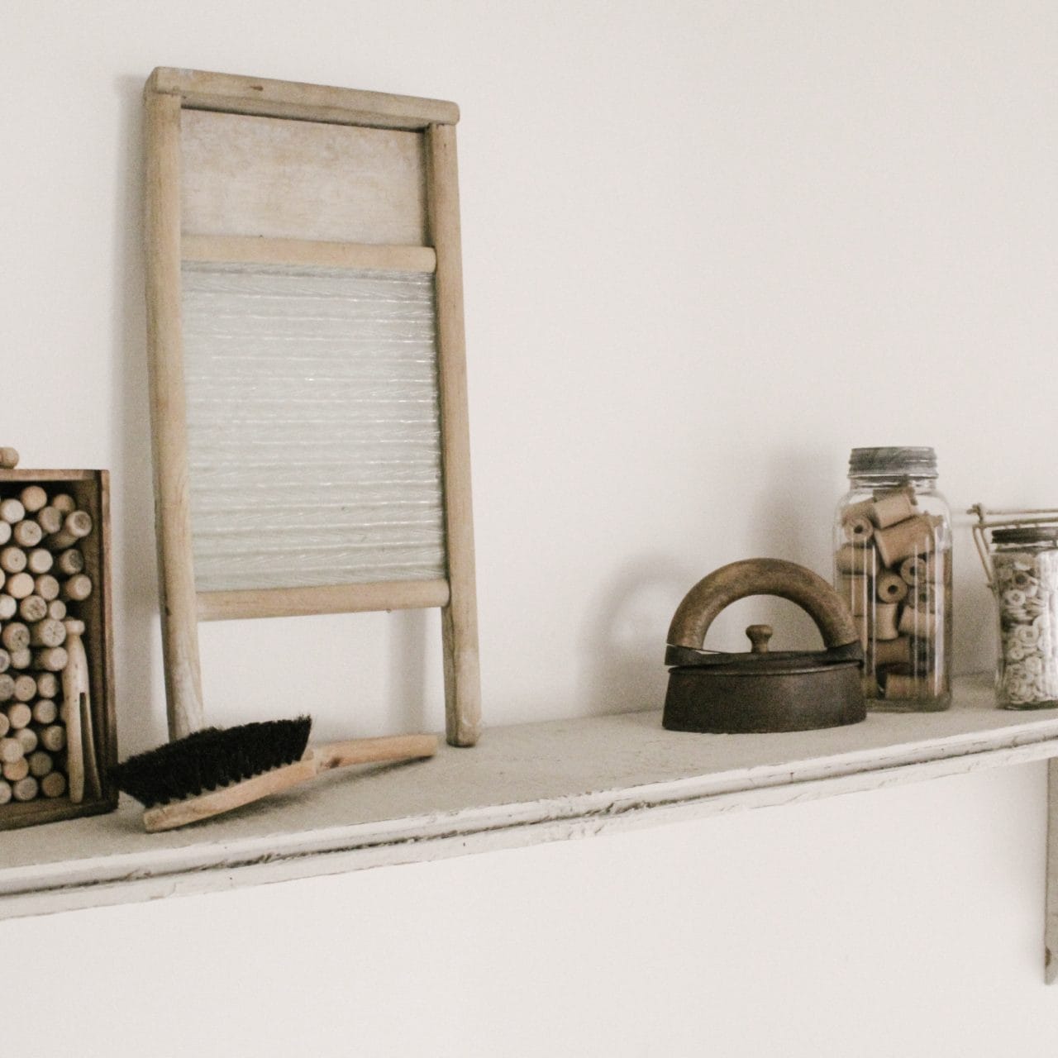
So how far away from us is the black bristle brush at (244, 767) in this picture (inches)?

Around 43.5in.

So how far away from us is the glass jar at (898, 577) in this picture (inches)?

Around 55.2in.

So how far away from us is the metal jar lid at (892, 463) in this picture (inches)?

Around 55.5in.

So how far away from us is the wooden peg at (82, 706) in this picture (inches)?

Around 44.0in.

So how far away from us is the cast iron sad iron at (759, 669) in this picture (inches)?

Around 51.6in.

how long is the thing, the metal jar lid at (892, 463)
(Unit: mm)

Around 73mm.

